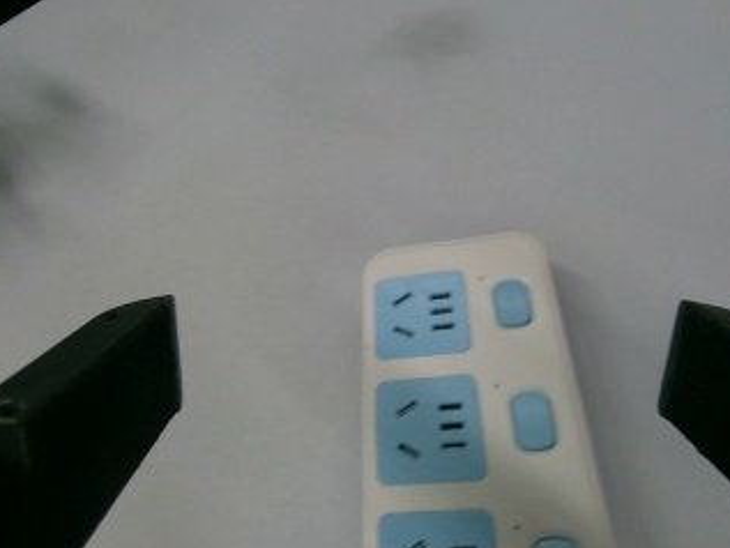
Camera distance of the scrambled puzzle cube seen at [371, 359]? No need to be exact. No scrambled puzzle cube in view.
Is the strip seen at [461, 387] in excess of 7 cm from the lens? Yes.
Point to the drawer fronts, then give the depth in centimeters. Not found.
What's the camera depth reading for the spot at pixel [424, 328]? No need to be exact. 18 cm.
